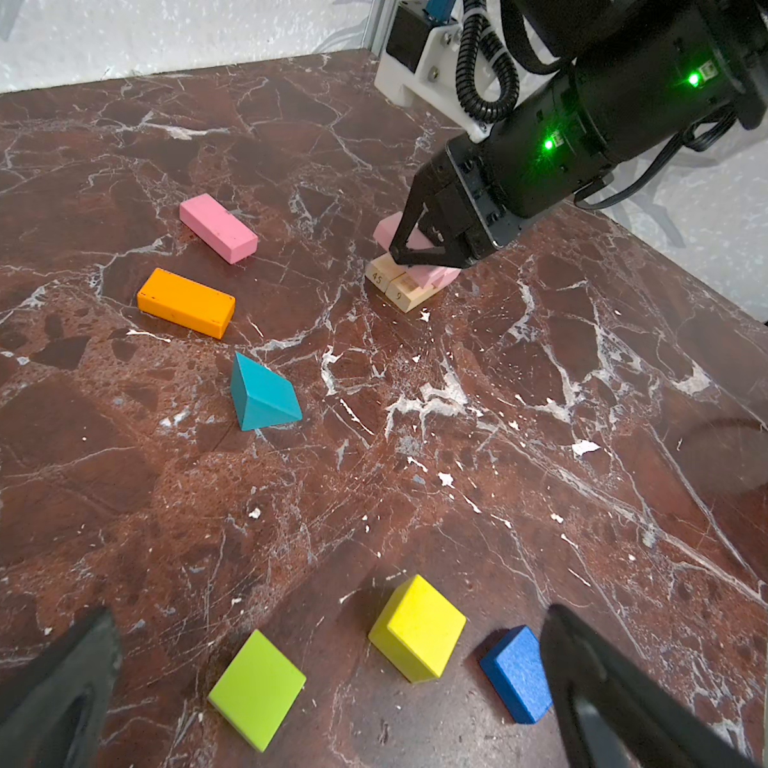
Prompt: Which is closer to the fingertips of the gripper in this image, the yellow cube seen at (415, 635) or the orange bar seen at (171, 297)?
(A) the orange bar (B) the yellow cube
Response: (B) the yellow cube

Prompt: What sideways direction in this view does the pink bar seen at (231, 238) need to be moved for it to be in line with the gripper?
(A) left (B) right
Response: (B) right

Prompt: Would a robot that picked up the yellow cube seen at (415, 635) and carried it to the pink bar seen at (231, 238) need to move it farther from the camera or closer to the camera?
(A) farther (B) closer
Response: (A) farther

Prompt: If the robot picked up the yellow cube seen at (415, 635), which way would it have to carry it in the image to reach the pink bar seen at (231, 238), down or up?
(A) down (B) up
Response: (B) up

